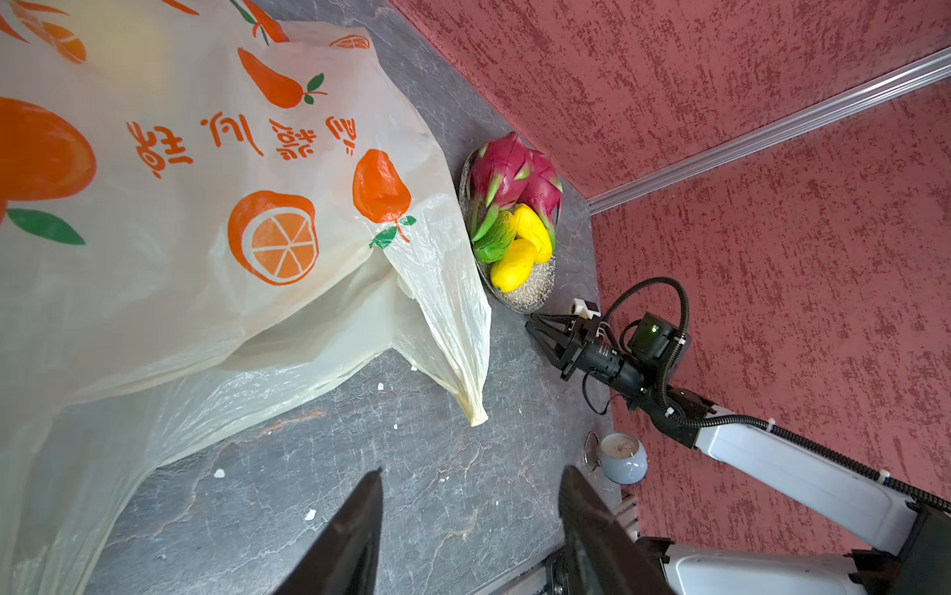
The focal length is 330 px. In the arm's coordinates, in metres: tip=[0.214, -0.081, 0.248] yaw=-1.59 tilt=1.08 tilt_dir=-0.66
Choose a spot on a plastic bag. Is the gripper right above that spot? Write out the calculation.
Plastic bag: pixel (206, 207)
Where the gripper would land: (231, 442)
Error right in the picture ≈ -0.059 m
Error up in the picture ≈ 0.114 m
Picture right, in the arm's axes = (cos(yaw), sin(yaw)) = (cos(-1.59), sin(-1.59)) = (-0.019, -1.000)
Picture up, in the arm's axes = (-sin(yaw), cos(yaw)) = (1.000, -0.019)
Move = error right × picture right + error up × picture up = -0.059 × (-0.019, -1.000) + 0.114 × (1.000, -0.019) = (0.115, 0.057) m
Target = tip + move = (0.214, -0.081) + (0.115, 0.057) = (0.329, -0.024) m
Distance to move = √(0.115² + 0.057²) = 0.128 m
Lined up (within 0.02 m)? 0.128 ≥ 0.02, so no
